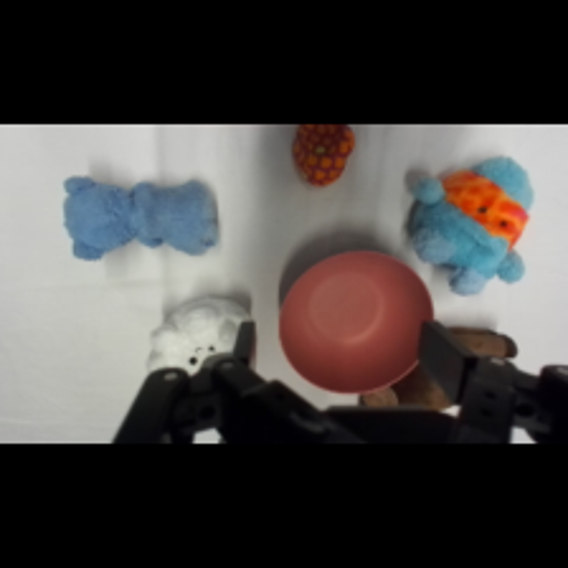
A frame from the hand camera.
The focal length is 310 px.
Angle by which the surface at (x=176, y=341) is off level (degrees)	17°
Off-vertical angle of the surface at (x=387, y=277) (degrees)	33°
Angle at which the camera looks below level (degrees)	73°
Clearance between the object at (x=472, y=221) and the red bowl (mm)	17 millimeters
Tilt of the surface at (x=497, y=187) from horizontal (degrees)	29°
